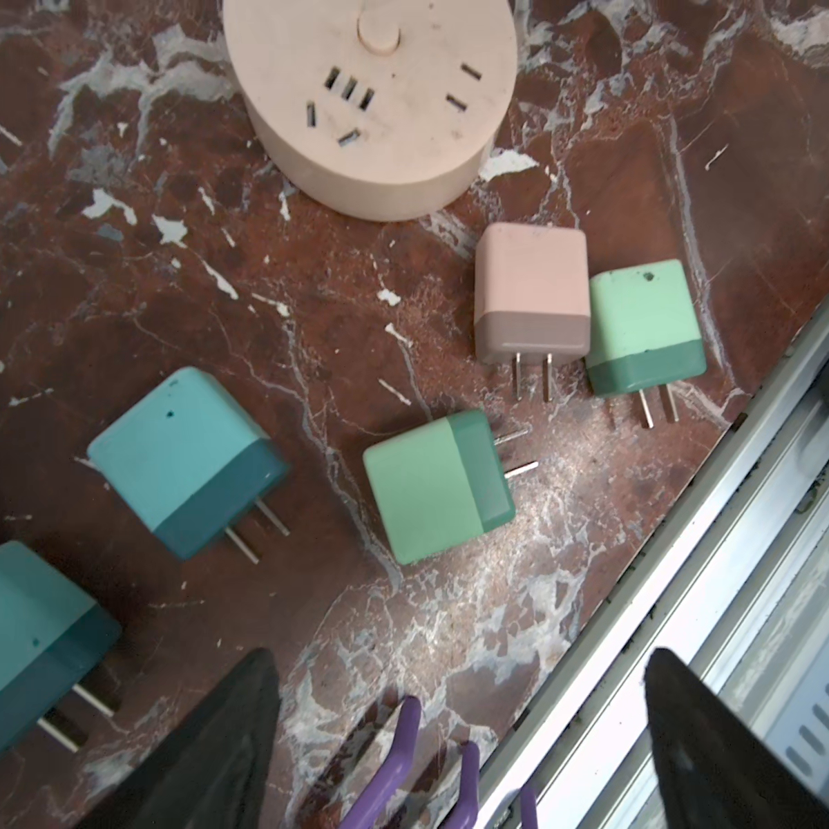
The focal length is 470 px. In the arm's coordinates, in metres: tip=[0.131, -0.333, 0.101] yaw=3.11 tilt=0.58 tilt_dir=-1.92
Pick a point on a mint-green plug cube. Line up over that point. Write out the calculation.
Mint-green plug cube: at (644, 352)
Where the gripper would land: (412, 570)
Error right in the image ~ 0.086 m
Error up in the image ~ 0.079 m
Image right, in the arm's axes = (cos(yaw), sin(yaw)) = (cos(3.11), sin(3.11)) = (-1.000, 0.032)
Image up, in the arm's axes = (-sin(yaw), cos(yaw)) = (-0.032, -1.000)
Move = error right * image right + error up * image up = 0.086 * (-1.000, 0.032) + 0.079 * (-0.032, -1.000) = (-0.089, -0.076) m
Target = tip + move = (0.131, -0.333) + (-0.089, -0.076) = (0.042, -0.409) m
Distance to move = sqrt((-0.089)**2 + (-0.076)**2) = 0.117 m
Already lined up (within 0.02 m)? 0.117 >= 0.02, so no
